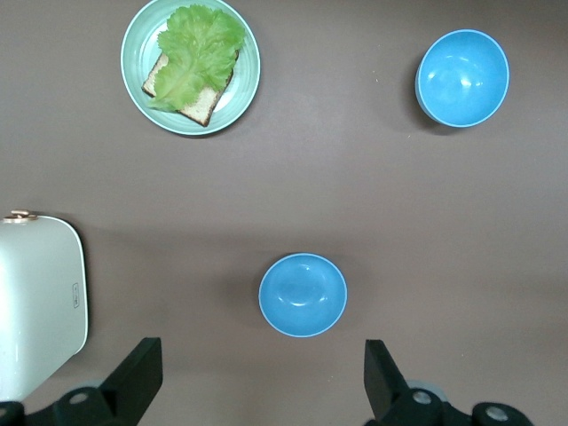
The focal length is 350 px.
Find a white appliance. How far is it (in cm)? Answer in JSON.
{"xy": [44, 319], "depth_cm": 44.2}
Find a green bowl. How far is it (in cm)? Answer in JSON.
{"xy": [140, 51], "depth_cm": 49.9}
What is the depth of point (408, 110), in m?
0.537
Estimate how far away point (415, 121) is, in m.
0.540
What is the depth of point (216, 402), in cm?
59.8
